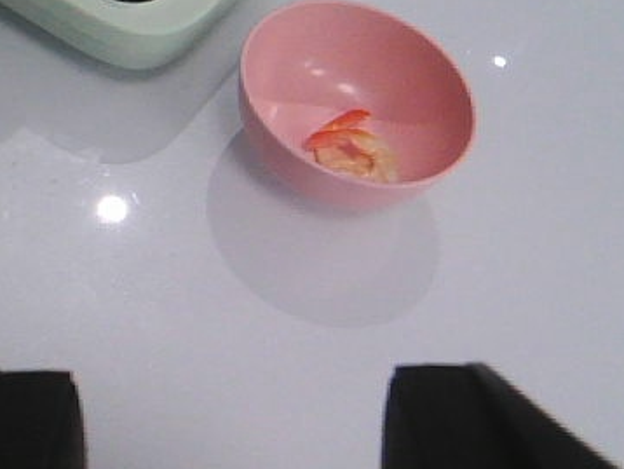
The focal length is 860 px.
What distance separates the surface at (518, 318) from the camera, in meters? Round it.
0.49 meters.

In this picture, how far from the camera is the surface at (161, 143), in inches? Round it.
19 inches.

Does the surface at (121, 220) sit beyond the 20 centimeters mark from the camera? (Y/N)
Y.

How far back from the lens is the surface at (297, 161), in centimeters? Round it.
43 centimeters.

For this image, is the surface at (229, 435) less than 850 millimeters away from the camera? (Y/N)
Y.

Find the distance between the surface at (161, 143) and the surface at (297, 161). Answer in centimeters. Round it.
9 centimeters.

